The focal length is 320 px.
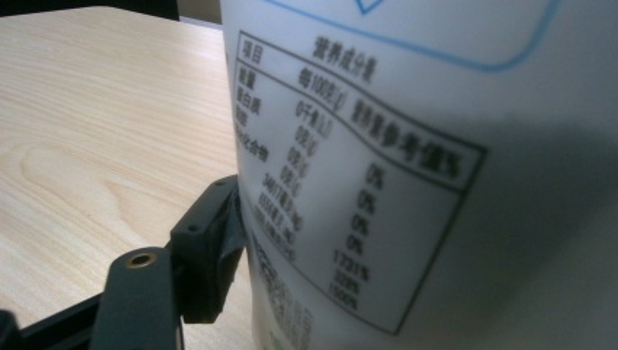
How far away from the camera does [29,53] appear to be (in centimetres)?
34.8

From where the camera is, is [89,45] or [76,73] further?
[89,45]

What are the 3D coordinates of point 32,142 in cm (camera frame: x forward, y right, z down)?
(21.7, -19.0, -2.2)

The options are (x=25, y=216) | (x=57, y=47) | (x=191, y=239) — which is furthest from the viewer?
(x=57, y=47)

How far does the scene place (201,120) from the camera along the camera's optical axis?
0.26 meters

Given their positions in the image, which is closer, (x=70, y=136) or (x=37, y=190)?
(x=37, y=190)

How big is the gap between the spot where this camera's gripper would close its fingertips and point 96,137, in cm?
19.9

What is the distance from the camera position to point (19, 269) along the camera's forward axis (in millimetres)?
141

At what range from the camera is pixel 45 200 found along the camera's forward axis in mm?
174

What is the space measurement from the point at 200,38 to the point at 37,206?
13.04 inches

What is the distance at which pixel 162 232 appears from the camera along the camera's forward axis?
0.16 metres

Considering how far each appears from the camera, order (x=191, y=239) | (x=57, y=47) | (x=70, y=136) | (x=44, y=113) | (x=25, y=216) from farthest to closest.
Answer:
1. (x=57, y=47)
2. (x=44, y=113)
3. (x=70, y=136)
4. (x=25, y=216)
5. (x=191, y=239)

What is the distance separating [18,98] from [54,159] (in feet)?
0.38

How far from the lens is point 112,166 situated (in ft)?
0.66

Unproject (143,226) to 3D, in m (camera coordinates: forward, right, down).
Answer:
(0.164, -0.086, 0.027)

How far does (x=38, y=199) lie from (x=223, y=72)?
0.701 feet

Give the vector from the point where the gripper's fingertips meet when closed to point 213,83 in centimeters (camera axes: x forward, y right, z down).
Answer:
(20.1, -10.3, -9.7)

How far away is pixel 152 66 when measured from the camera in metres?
0.34

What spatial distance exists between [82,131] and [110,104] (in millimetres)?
46

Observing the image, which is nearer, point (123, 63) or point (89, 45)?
point (123, 63)

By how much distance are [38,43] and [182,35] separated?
164mm

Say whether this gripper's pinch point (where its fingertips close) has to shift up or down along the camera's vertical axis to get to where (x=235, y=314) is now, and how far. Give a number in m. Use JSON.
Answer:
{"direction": "down", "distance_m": 0.052}

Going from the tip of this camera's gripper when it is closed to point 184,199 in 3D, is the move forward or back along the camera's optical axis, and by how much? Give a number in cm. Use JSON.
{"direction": "forward", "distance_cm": 7.0}

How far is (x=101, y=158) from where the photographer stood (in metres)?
0.21

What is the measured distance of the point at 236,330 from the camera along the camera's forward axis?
0.416ft

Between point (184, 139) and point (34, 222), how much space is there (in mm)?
100

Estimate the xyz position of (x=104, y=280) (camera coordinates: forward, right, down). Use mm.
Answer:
(139, -90, 47)
